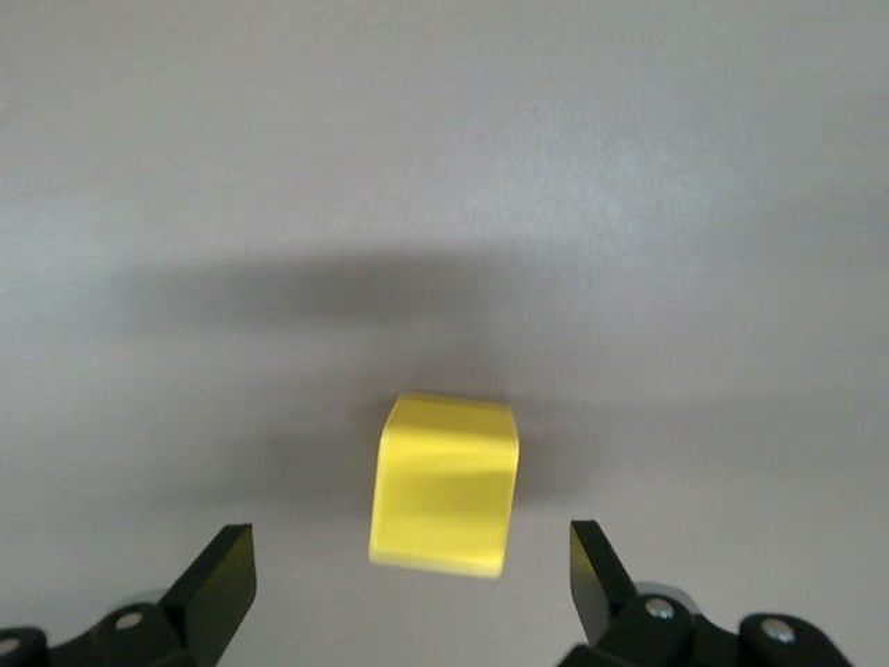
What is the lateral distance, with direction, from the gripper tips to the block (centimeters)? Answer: Right: 1.0cm
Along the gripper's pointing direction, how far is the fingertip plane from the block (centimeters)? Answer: 2.8cm
